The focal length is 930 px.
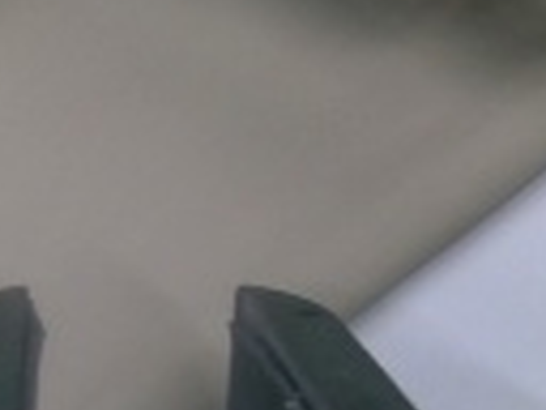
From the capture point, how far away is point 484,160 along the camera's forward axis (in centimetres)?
13.8

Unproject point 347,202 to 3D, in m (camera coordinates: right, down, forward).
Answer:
(0.010, 0.000, 0.138)

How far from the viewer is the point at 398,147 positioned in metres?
0.143

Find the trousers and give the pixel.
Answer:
[2,96]

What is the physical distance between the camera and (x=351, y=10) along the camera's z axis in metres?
0.166

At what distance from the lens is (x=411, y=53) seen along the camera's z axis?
0.516 ft

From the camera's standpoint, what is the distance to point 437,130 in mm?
144

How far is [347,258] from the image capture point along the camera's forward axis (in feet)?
0.429

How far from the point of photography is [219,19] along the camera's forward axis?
16.8 cm

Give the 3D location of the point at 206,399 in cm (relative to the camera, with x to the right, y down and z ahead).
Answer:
(-0.8, 2.5, 11.7)

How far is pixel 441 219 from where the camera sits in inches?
5.23
